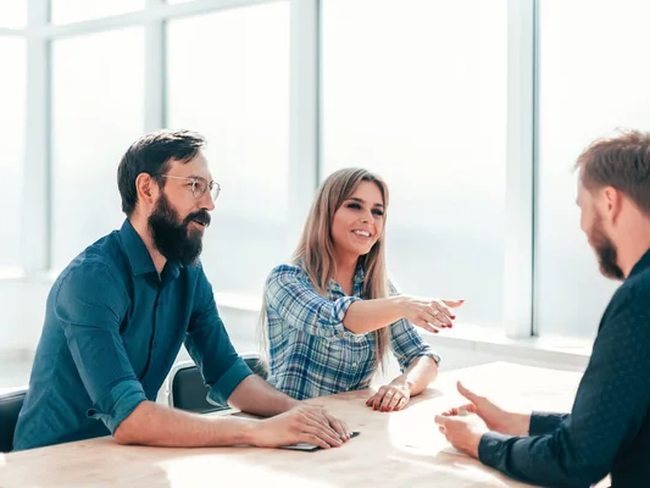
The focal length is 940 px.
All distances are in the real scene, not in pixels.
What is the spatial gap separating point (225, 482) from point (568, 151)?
2696mm

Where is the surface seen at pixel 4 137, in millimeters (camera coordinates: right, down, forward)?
(-2401, -799, 7001)

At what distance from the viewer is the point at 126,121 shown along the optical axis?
6.45m

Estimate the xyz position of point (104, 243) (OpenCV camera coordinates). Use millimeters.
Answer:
(-566, -2, 2403)

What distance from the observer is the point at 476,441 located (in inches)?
77.0

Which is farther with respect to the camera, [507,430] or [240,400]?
[240,400]

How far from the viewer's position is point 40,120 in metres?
7.05

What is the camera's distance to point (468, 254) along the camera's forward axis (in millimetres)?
4422

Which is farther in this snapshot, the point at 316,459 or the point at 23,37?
the point at 23,37

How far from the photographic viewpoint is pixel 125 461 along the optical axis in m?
1.93

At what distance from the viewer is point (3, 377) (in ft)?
20.9

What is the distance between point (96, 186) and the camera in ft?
22.0

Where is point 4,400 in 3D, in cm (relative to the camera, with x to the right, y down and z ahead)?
(-80, 39, 234)

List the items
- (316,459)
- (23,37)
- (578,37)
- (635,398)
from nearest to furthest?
(635,398)
(316,459)
(578,37)
(23,37)

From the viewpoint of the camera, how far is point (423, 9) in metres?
4.59

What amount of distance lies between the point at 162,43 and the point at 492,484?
16.0ft

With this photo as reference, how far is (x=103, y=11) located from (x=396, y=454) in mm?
5250

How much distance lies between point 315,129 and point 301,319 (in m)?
2.53

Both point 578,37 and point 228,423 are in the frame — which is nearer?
point 228,423

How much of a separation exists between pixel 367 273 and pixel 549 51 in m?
1.55

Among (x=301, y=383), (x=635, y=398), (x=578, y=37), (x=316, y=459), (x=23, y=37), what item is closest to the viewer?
(x=635, y=398)

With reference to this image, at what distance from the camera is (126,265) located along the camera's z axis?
7.86 ft

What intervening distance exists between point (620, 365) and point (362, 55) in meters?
3.57
